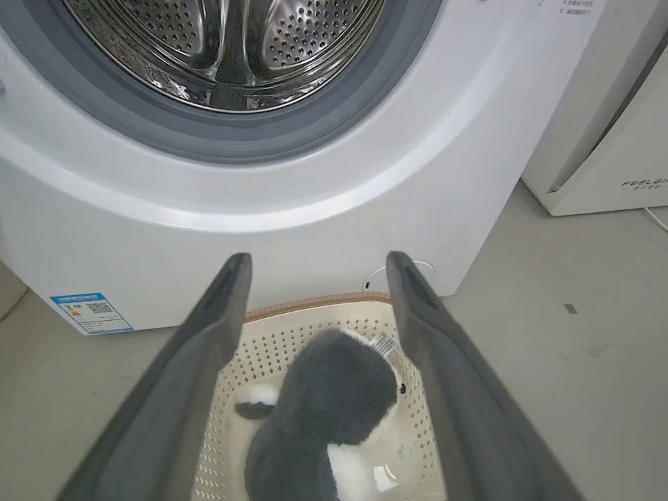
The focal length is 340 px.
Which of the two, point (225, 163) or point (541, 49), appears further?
point (225, 163)

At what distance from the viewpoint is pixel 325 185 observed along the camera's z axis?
385mm

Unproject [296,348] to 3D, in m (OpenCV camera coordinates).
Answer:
(-0.053, 0.137, 0.480)

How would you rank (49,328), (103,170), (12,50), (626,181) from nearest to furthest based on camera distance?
1. (12,50)
2. (103,170)
3. (49,328)
4. (626,181)

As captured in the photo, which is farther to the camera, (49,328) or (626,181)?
(626,181)

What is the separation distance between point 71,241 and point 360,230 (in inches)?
12.96

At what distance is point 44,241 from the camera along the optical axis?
0.362m

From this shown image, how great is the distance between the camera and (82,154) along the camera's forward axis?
31.5 centimetres

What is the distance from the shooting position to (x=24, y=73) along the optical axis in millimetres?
254

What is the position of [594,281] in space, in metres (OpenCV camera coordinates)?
(0.501, 0.060, 0.657)

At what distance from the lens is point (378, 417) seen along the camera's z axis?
391mm

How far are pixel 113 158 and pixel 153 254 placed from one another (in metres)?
0.123

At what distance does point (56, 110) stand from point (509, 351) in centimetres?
65.7

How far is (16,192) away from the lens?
309mm

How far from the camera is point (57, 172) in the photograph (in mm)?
314

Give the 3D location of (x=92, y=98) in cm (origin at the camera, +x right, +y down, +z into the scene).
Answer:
(-20.6, -13.0, 27.7)

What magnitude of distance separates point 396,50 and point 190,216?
0.271 m

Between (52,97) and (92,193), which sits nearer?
(52,97)

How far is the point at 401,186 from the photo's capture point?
37.7cm

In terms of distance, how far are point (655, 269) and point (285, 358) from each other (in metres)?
0.752

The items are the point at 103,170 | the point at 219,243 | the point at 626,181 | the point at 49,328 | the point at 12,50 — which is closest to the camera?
the point at 12,50

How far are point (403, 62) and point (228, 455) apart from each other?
49.2 centimetres

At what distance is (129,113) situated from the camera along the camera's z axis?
293 millimetres
